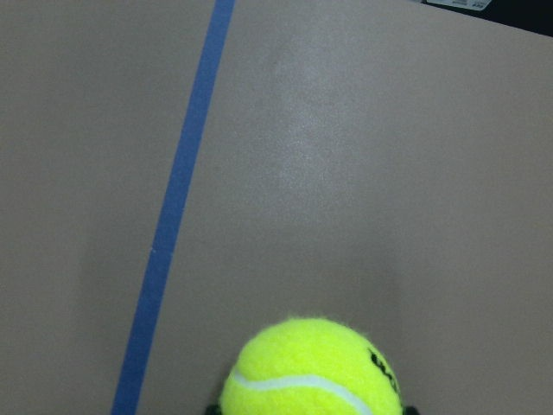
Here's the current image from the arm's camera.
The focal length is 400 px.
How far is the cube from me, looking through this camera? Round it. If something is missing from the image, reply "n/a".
n/a
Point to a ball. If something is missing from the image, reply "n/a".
311,367
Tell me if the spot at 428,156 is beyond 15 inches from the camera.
No.
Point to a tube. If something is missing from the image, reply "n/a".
n/a
